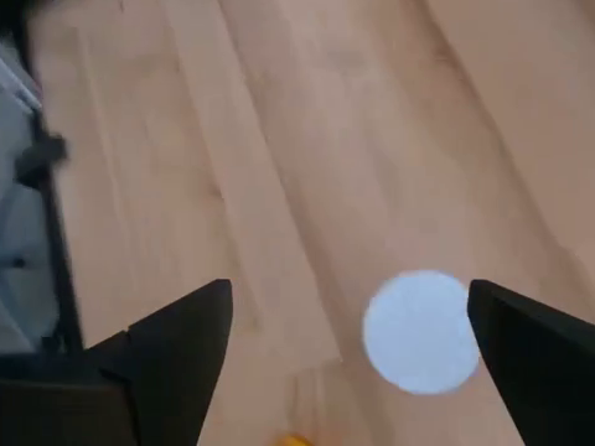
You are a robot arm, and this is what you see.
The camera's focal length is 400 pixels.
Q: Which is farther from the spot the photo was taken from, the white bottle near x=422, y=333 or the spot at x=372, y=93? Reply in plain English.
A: My answer is the spot at x=372, y=93.
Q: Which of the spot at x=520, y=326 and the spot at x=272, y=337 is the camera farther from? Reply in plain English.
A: The spot at x=272, y=337 is more distant.
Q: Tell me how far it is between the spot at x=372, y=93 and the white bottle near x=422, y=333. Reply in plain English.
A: My estimate is 0.178 meters.
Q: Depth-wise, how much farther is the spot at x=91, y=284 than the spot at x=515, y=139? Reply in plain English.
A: Estimated 0.099 meters.
